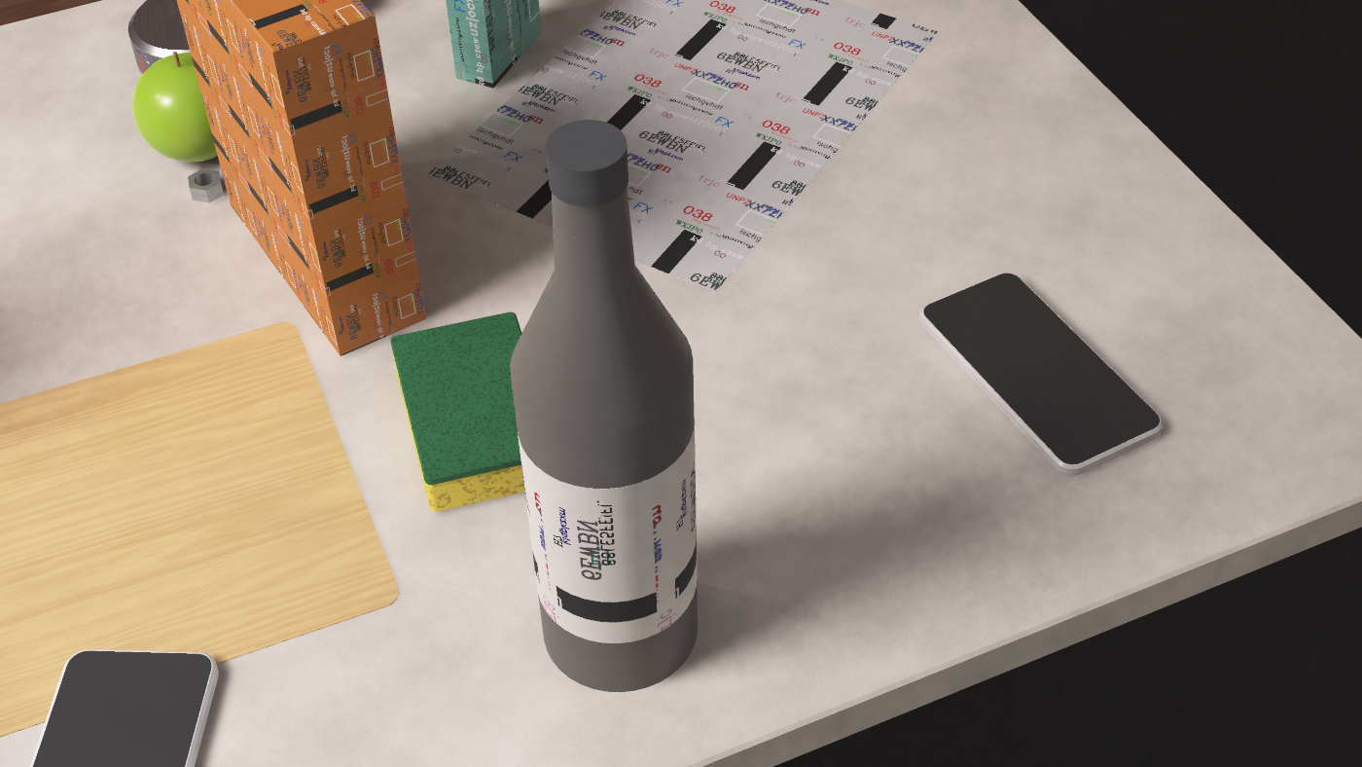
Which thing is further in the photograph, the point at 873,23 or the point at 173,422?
the point at 873,23

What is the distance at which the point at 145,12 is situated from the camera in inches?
46.51

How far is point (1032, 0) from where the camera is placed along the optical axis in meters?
2.817

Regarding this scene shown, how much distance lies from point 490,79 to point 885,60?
0.262 metres

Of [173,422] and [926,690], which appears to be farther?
[173,422]

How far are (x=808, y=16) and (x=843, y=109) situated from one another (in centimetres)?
10.5

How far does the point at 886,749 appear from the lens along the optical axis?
74.14 inches

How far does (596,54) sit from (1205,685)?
1109 mm

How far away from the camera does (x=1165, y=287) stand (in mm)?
1034

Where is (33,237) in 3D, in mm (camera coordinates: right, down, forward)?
(-393, -89, 1081)

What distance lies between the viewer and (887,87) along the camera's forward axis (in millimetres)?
1168

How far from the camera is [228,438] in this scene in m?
0.964

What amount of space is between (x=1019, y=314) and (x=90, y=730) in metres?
0.538

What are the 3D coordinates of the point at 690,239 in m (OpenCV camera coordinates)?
(0.006, -0.086, 1.069)

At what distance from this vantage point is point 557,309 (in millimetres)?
700

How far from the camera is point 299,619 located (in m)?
0.881

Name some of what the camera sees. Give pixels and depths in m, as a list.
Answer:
- nut [205, 185]: 1.096 m
- sponge [462, 409]: 0.938 m

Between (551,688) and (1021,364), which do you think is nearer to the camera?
(551,688)
